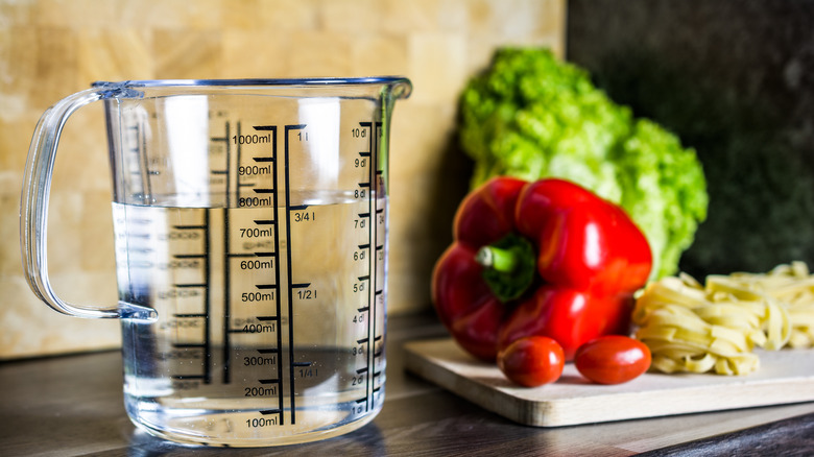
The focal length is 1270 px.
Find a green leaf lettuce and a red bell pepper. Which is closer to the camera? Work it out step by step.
Green leaf lettuce: at (582, 146), depth ~ 71.8 cm
Red bell pepper: at (539, 267), depth ~ 57.4 cm
Comparison: 57.4 < 71.8
Closer to the camera: red bell pepper
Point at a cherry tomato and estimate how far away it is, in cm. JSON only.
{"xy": [613, 359], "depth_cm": 52.3}
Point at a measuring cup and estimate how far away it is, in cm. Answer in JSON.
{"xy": [240, 253], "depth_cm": 46.2}
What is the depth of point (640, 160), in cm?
71.6
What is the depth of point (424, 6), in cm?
73.3
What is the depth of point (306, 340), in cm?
46.9
